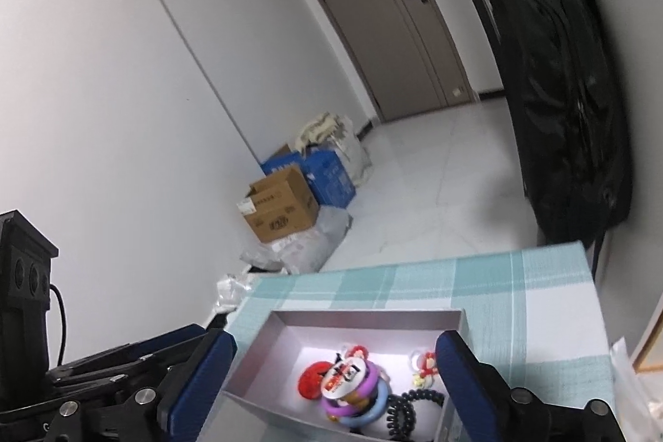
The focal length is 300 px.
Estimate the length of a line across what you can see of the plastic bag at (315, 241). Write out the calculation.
Physical size ≈ 40.9 cm
Opposite edges: (266, 269), (350, 222)
Size in pixels = √((350 - 266)² + (269 - 222)²) = 96 px
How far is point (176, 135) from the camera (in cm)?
103.5
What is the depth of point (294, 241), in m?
1.181
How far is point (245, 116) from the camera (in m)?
1.342
